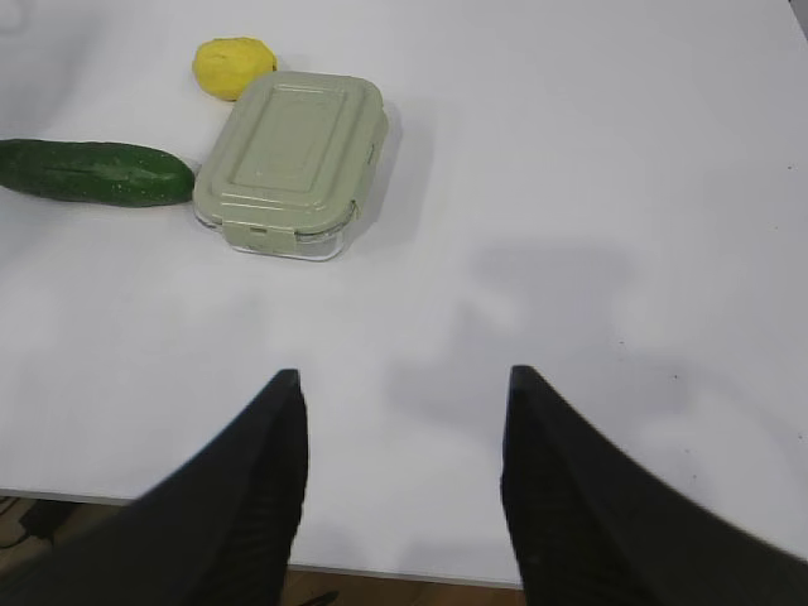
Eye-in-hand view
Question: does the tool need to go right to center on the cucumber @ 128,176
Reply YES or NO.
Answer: NO.

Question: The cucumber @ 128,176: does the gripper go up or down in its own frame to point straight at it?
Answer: down

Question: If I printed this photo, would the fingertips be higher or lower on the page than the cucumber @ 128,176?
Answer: Lower.

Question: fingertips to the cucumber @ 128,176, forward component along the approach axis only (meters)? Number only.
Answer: 0.331

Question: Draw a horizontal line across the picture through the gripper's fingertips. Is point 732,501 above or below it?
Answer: Below.

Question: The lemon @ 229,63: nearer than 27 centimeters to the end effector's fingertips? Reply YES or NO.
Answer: NO.

